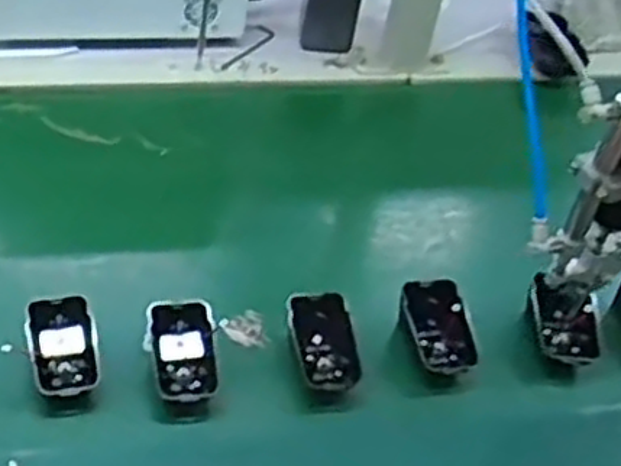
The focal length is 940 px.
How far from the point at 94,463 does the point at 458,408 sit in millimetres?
257

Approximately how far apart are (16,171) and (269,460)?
37.4cm

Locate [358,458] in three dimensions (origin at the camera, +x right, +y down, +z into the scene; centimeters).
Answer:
(2.9, 14.8, 64.3)

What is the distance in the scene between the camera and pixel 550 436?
0.684 metres

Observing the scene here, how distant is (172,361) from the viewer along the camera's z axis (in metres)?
0.651

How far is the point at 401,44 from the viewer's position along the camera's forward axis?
101.9cm

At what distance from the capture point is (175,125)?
33.73 inches

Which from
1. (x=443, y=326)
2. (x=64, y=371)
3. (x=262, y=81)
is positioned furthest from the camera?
(x=262, y=81)

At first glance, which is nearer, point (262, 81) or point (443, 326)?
point (443, 326)

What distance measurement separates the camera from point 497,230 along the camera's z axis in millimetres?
860

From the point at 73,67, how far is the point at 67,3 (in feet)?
0.210

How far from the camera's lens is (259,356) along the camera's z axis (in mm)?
685

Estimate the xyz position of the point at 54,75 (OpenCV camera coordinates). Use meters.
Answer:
(-0.254, -0.156, 0.900)

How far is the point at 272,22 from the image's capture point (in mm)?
1001

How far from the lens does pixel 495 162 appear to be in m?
0.948

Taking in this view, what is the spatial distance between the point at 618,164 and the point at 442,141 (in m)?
0.402

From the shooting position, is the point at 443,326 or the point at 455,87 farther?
the point at 455,87

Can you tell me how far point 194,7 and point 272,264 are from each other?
0.292m

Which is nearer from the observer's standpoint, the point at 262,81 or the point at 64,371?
the point at 64,371

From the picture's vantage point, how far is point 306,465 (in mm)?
631

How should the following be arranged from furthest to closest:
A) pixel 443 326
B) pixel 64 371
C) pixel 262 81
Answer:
1. pixel 262 81
2. pixel 443 326
3. pixel 64 371

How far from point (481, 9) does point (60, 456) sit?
2.359 feet

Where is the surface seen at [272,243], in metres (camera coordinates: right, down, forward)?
(-0.034, 0.009, 0.819)
